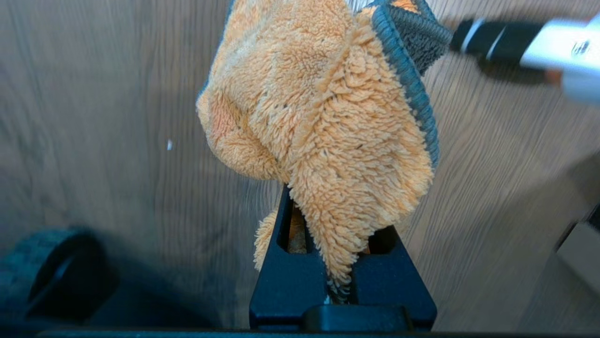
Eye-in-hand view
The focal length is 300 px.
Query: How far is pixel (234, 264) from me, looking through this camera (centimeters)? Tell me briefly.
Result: Pixel (234, 264) appears at a camera distance of 48.0 centimeters.
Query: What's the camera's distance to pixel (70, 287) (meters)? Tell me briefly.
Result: In this image, the depth of pixel (70, 287) is roughly 0.402 meters.
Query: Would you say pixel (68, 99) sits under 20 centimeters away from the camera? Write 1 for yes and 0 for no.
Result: 0
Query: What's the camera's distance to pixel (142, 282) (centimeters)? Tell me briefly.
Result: The camera is separated from pixel (142, 282) by 50.4 centimeters.
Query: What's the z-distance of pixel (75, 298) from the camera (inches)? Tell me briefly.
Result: The z-distance from the camera to pixel (75, 298) is 16.2 inches.
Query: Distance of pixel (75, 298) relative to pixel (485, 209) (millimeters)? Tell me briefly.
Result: The segment joining pixel (485, 209) and pixel (75, 298) has a length of 594 millimeters.
